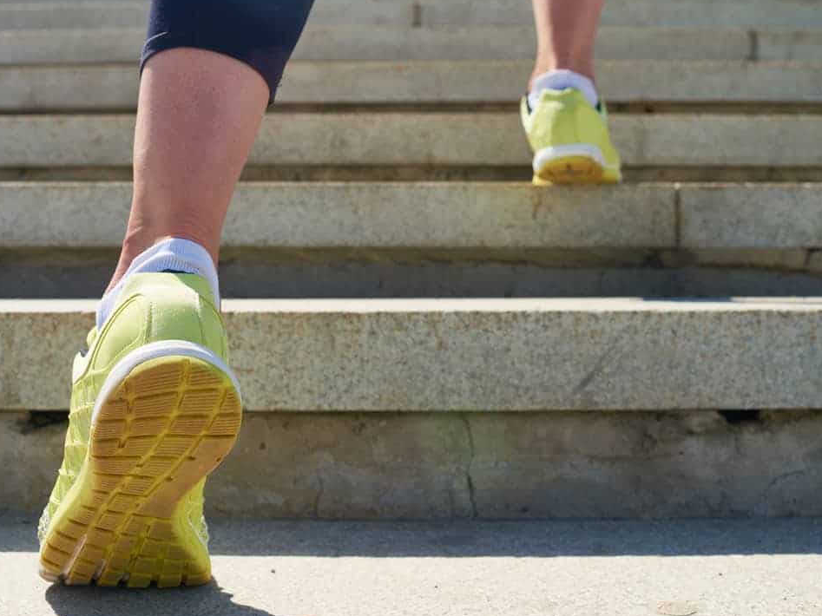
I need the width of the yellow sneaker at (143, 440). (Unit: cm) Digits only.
9.2
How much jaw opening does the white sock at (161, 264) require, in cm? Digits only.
7.0
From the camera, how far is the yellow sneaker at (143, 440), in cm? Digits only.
84.0
